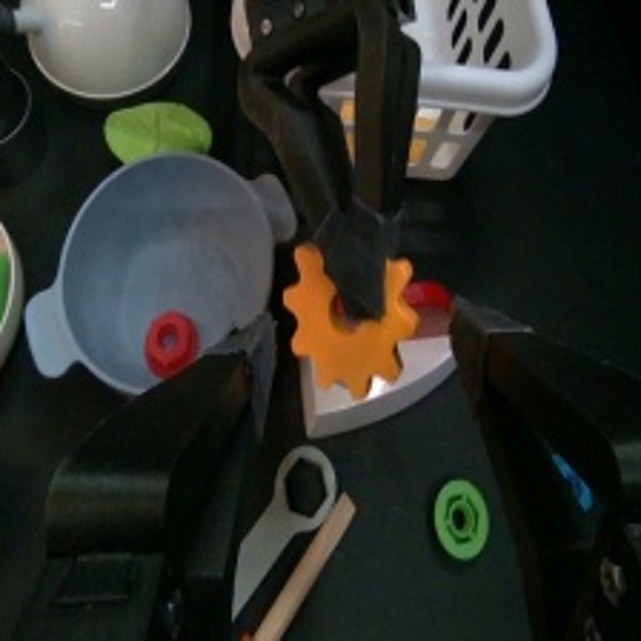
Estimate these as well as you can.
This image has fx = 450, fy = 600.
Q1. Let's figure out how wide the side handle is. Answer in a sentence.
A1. The breadth of the side handle is about 0.02 m.

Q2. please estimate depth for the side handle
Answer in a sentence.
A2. The z-distance from the camera to the side handle is 0.23 m.

